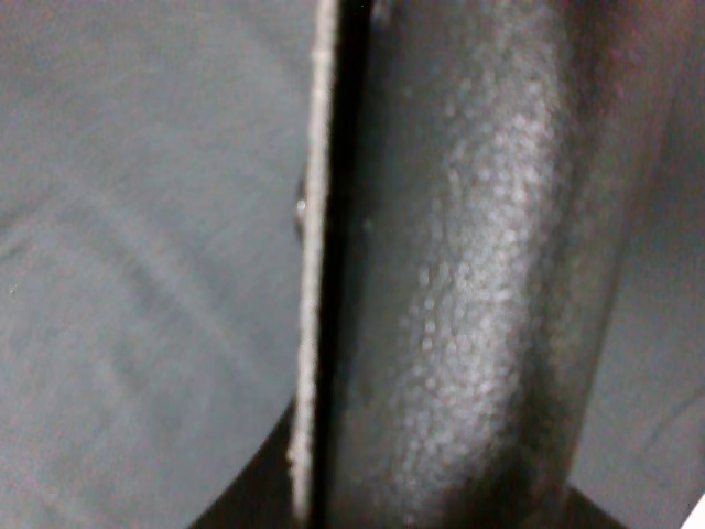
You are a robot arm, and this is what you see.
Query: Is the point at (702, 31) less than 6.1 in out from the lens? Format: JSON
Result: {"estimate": false}
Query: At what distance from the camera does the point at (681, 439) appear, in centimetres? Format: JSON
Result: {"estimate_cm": 30}
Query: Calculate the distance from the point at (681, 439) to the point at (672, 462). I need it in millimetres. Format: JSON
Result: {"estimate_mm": 11}
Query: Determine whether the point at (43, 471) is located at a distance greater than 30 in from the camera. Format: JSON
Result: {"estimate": false}
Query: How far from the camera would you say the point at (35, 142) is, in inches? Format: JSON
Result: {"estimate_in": 11}
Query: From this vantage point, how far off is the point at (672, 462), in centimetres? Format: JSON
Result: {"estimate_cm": 30}
